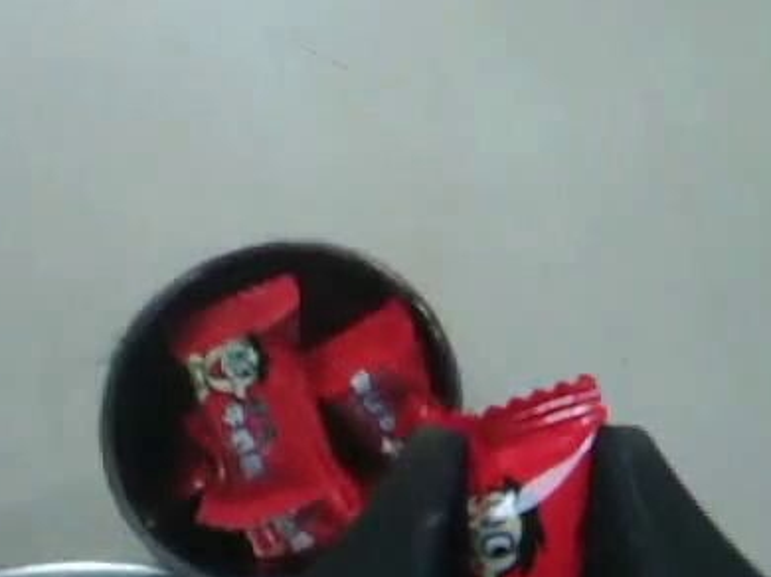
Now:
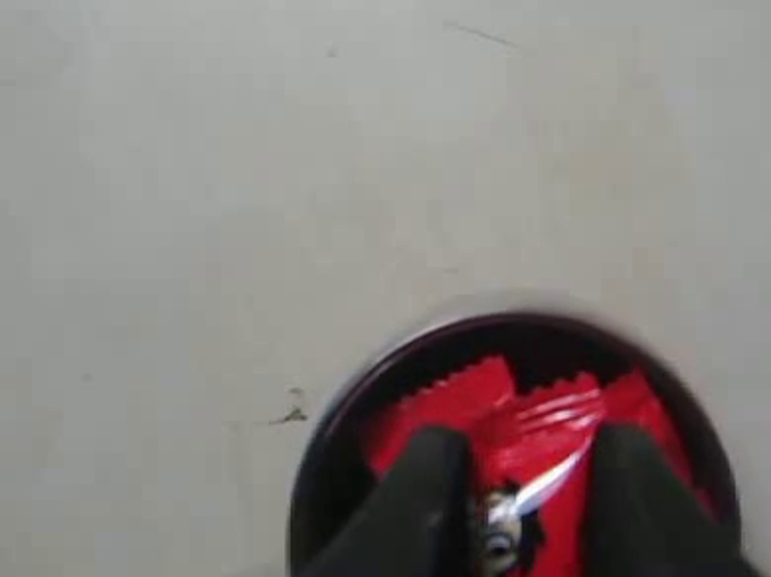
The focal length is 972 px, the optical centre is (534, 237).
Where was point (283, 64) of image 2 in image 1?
[142, 56]
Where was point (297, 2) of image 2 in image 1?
[161, 7]
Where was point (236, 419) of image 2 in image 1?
[56, 351]
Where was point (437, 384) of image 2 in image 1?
[240, 295]
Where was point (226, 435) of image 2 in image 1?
[44, 364]
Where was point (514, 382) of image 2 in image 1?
[301, 297]
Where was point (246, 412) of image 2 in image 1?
[66, 345]
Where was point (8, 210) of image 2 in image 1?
out of view
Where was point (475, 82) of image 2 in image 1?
[307, 92]
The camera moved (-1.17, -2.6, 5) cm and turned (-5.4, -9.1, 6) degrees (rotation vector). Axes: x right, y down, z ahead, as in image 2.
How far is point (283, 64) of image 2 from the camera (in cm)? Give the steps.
Same point in image 1: (142, 56)
Lens distortion: small
Without the rotation = (142, 56) rotated by (5.4, 9.1, -6) degrees = (285, 4)
Parallax in y = 4 - 64 = -60 px
Pixels from centre = 4 - 237 = -233 px
Depth = (focal length * move down - pixels from centre * move ahead) / parallax = (972 * (-2.6) - (-233) * 5) / (-60) = (-2527.2 - (-1165)) / (-60) = -1362.2 / (-60) = 22.7 cm
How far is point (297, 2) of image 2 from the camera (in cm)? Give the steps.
Same point in image 1: (161, 7)
Lens distortion: small
Without the rotation = (161, 7) rotated by (5.4, 9.1, -6) degrees = (297, -47)
Parallax in y = -47 - 2 = -49 px
Pixels from centre = -47 - 237 = -284 px
Depth = (focal length * move down - pixels from centre * move ahead) / parallax = (972 * (-2.6) - (-284) * 5) / (-49) = (-2527.2 - (-1420)) / (-49) = -1107.2 / (-49) = 22.6 cm
